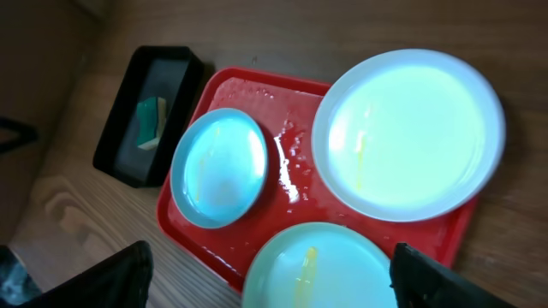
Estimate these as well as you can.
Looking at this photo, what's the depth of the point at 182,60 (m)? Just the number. 0.550
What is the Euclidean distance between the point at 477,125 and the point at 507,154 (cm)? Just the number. 5.1
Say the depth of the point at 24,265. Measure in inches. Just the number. 26.0
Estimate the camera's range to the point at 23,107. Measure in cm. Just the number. 69.9
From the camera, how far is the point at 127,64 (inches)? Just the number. 25.9
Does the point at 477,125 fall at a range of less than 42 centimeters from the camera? Yes
